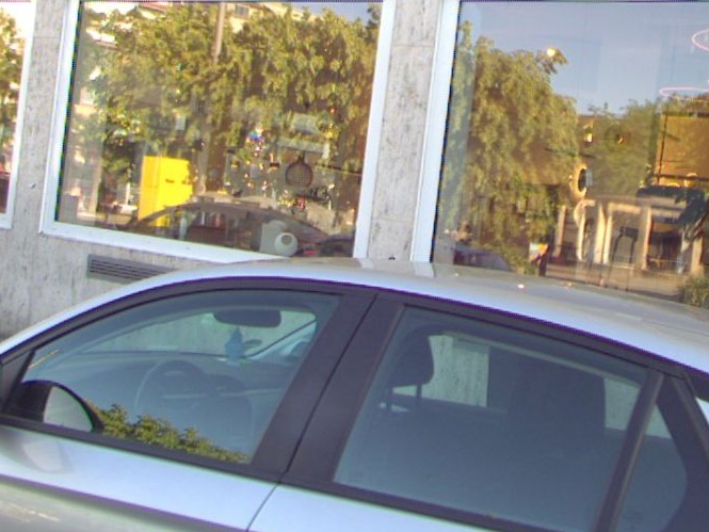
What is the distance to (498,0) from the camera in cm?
677

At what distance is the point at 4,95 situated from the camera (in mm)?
16012

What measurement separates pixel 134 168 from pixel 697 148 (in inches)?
776

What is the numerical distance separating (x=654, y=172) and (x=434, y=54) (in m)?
5.67

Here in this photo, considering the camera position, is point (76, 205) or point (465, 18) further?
point (76, 205)

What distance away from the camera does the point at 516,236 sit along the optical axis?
20.2 metres

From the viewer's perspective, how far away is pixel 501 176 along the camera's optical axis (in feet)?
89.9

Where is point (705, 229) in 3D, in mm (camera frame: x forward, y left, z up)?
(27138, -9167, 913)

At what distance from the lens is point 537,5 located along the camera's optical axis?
22.3ft

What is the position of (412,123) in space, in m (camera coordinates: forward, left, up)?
(7.07, -0.39, 0.93)

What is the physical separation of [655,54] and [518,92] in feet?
21.7

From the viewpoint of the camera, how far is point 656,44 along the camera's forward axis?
38.2 feet

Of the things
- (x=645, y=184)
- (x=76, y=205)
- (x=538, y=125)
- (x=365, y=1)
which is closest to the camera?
(x=365, y=1)

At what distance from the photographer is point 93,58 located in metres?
9.18

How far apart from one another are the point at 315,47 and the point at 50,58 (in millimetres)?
8407

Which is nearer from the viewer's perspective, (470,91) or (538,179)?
(470,91)

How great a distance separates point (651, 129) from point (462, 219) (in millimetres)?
5085

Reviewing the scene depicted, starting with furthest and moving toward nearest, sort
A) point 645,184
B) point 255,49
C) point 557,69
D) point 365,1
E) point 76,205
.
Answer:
point 255,49, point 557,69, point 645,184, point 76,205, point 365,1

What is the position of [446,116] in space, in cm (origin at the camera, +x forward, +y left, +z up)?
(699, -61, 96)

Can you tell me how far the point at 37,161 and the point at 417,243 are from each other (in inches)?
148

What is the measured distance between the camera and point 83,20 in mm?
8900

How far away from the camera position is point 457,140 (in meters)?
7.28

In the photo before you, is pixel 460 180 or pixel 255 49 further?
pixel 255 49
